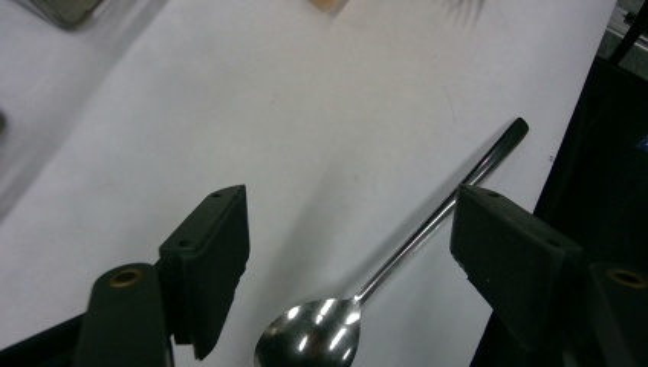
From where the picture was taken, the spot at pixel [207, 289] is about 6.9 centimeters away.
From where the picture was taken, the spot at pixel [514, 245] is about 7.5 centimeters away.
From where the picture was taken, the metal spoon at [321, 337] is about 14.7 centimeters away.
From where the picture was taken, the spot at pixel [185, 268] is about 6.5 centimeters away.
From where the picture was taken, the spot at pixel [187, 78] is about 16.6 centimeters away.
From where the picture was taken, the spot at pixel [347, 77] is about 17.5 centimeters away.
